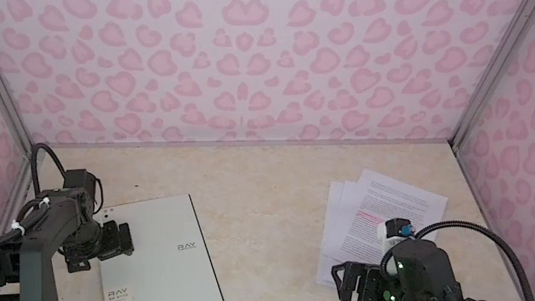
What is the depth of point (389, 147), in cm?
123.7
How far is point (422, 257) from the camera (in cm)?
58.6
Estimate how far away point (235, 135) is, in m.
1.245
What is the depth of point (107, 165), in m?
1.176
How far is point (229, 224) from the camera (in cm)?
106.9
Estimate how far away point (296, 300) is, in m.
0.944
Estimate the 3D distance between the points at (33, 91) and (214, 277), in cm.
64.1
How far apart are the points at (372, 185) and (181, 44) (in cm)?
59.2
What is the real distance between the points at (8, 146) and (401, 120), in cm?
104.9
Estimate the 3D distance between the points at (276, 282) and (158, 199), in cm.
35.4
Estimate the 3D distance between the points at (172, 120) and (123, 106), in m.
0.133
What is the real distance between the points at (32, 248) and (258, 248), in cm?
59.1
